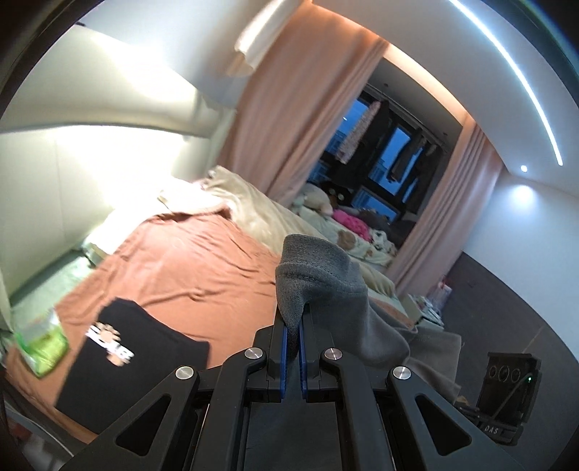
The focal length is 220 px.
**Would point (x=287, y=201) be farther from the viewpoint than point (x=429, y=158)?**
No

**Camera-to-point (x=265, y=188) range? In metres, please. A rough figure will do. Reply in plain English.**
1.6 metres or so.

**distance from camera to point (x=170, y=221)? In metres, please. A rough figure will do. Reply in plain English.**
Somewhere near 0.7 metres.

**Hey, which is nearer the camera, point (x=404, y=136) or point (x=448, y=283)? Reply in plain English.**
It looks like point (x=448, y=283) is nearer.

**does point (x=360, y=132) exceed 0.81 metres in distance from the camera**
Yes

